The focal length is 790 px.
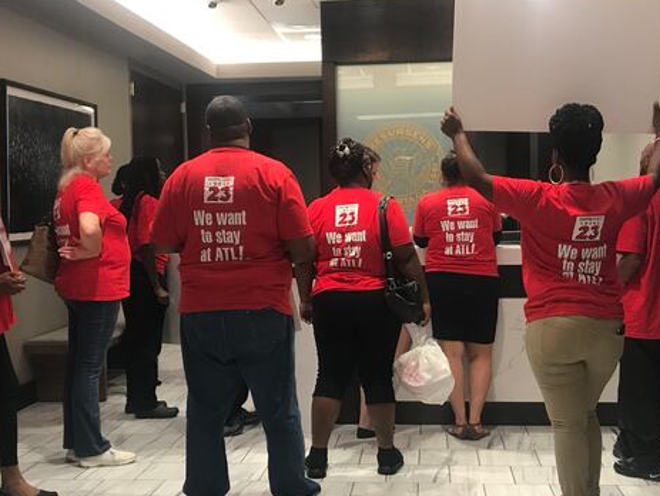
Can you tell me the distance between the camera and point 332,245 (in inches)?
132

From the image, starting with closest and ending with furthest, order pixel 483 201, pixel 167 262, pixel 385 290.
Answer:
pixel 385 290 < pixel 483 201 < pixel 167 262

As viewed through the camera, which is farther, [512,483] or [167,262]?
[167,262]

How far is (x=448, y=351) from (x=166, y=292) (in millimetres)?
1639

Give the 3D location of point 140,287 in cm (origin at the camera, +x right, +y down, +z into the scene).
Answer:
(-108, 22, 453)

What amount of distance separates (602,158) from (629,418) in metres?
2.56

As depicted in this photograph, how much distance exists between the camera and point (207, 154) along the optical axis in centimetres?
273

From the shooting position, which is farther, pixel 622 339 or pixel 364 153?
pixel 364 153

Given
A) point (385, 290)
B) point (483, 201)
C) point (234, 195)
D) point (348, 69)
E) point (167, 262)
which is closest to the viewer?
point (234, 195)

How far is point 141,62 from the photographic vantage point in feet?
24.5

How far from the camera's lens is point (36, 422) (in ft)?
15.0

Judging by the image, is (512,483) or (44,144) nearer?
(512,483)

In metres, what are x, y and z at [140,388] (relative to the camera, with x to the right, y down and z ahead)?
(-1.10, 0.81, 4.59)

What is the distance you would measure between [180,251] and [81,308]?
989 millimetres

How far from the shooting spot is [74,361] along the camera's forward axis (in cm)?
353

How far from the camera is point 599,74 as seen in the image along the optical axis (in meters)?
2.59

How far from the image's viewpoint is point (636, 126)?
104 inches

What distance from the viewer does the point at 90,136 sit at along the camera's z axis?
3520 millimetres

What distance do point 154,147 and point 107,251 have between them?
4.74 m

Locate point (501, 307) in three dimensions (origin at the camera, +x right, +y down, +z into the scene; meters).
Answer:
(0.91, 0.31, 4.18)

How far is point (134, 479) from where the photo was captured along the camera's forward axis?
3497mm

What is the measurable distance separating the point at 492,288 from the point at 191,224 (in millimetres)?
1871

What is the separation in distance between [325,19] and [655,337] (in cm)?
374
